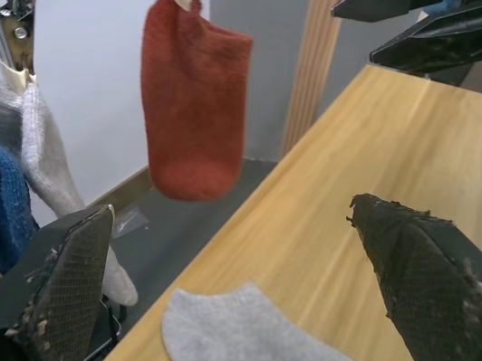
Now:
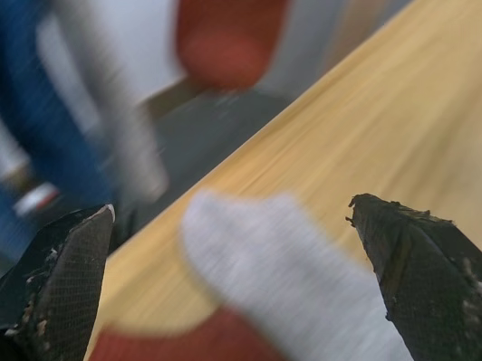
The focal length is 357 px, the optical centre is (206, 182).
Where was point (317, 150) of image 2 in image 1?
[274, 238]
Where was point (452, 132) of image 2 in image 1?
hidden
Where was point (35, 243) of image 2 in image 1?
on the gripper
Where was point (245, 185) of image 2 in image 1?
[214, 279]
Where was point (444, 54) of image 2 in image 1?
[373, 135]
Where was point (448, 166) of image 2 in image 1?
hidden
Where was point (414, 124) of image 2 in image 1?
hidden
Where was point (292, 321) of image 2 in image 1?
out of view
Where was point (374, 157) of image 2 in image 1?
[323, 238]
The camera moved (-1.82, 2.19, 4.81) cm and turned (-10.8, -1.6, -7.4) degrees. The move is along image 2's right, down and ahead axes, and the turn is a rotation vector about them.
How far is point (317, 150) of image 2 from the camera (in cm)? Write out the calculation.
In image 1: (274, 238)
Lens distortion: small
With the camera's turn undone = (274, 238) rotated by (10.8, 1.6, 7.4) degrees = (280, 179)
Disparity in x = 280 − 317 = -37 px
Pixels from centre = 280 − 206 = 74 px
Depth = (focal length × move right − pixels from centre × move ahead) ÷ disparity = (357 × (-1.82) − 74 × 4.81) ÷ (-37) = (-649.74 − 355.94) ÷ (-37) = -1005.68 ÷ (-37) = 27.2 cm
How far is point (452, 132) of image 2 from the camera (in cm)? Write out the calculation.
In image 1: hidden, so can't triangulate
Estimated depth ≈ 28.7 cm
